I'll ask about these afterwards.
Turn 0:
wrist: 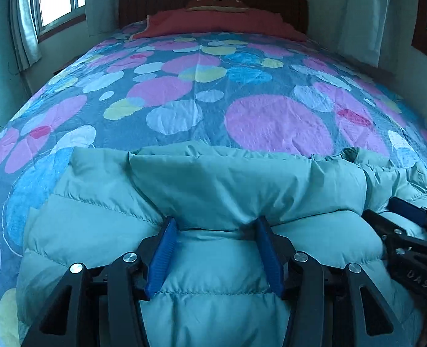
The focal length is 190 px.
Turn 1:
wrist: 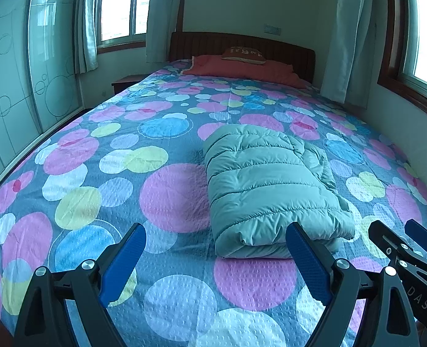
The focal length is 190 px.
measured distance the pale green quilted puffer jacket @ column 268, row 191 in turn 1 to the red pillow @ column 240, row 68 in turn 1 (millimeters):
1367
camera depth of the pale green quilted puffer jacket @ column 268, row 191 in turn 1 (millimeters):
244
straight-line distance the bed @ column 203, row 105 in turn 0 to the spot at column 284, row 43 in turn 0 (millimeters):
732
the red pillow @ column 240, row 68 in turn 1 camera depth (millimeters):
1310
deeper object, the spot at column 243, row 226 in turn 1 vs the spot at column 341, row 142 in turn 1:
spot at column 341, row 142 in turn 1
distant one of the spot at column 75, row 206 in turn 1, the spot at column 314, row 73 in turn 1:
spot at column 314, row 73 in turn 1
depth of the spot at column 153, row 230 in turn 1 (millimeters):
276
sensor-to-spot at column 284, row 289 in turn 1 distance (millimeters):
205
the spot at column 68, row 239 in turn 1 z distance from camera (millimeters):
228
